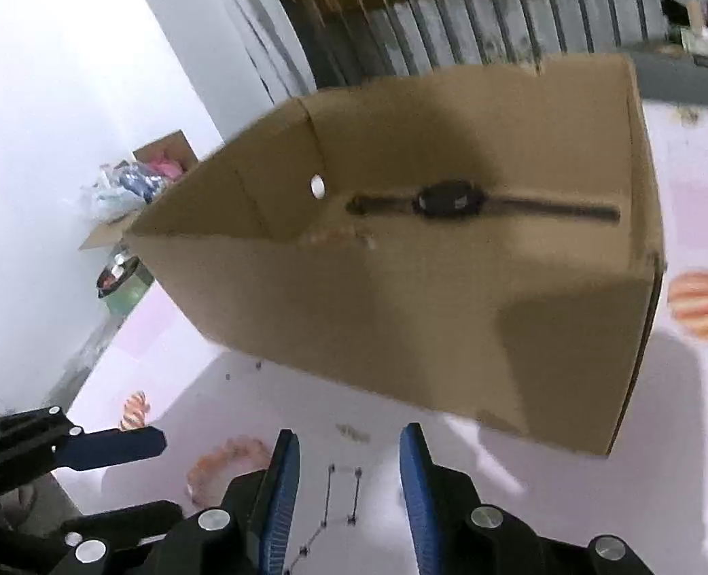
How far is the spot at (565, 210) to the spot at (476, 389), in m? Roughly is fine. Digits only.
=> 0.19
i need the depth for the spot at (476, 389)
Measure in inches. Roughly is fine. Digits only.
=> 7
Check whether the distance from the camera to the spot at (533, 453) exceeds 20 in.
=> no
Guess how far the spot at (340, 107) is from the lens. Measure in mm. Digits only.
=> 356
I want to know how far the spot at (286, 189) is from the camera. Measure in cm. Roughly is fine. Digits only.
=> 38
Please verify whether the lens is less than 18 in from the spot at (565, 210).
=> yes
